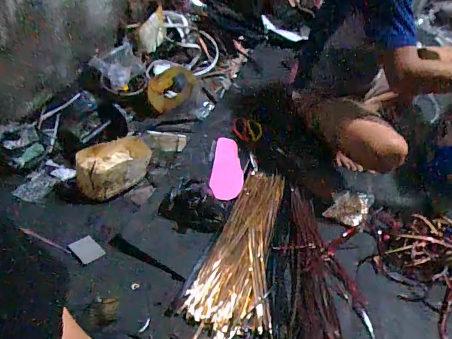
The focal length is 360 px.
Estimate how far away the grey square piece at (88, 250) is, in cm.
86.8
